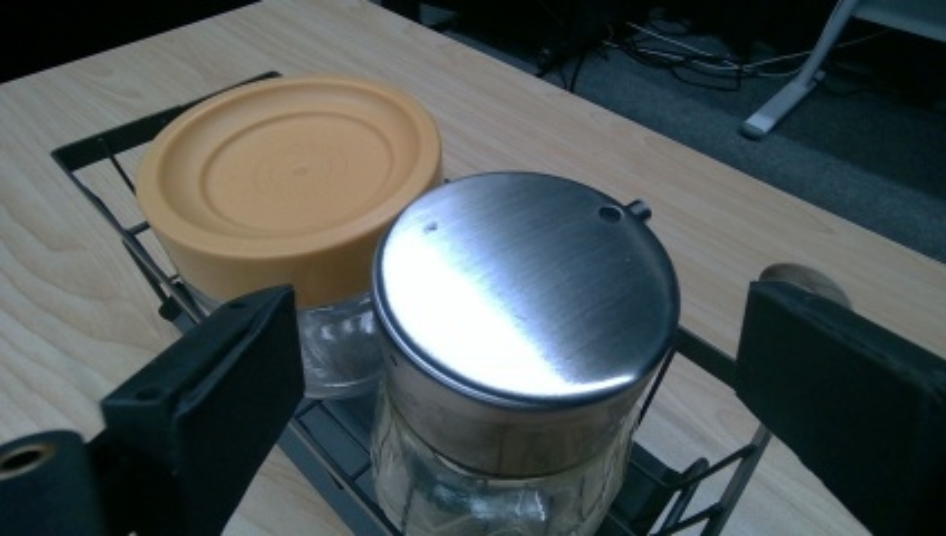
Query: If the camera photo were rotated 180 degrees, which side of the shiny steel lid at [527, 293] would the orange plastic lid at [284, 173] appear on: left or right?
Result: right
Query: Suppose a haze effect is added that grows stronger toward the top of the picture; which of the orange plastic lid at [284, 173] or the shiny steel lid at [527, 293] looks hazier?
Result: the orange plastic lid
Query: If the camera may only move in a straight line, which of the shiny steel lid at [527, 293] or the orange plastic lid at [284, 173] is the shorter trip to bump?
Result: the shiny steel lid
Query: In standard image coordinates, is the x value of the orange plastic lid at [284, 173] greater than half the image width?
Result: no
